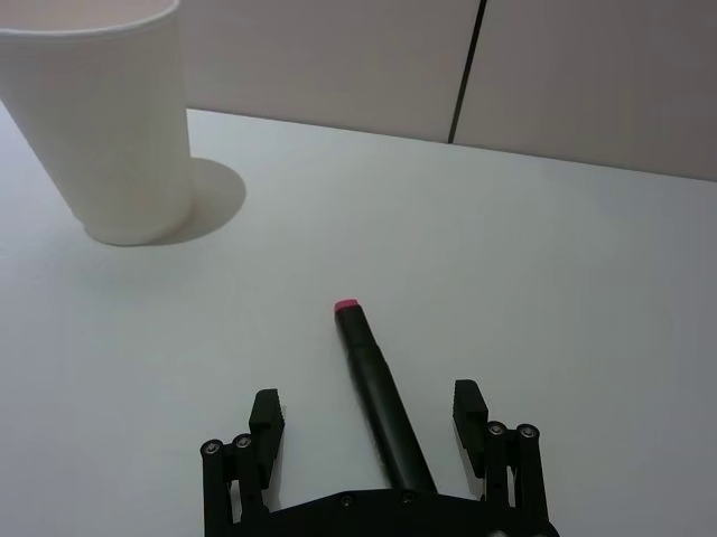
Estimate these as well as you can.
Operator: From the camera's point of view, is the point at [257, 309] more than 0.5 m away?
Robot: no
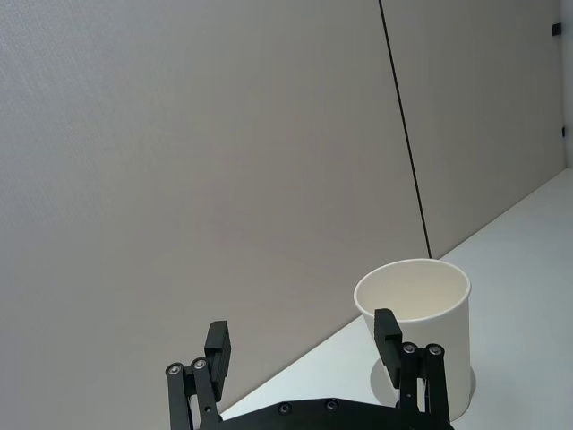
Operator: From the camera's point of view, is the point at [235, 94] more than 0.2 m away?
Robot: yes
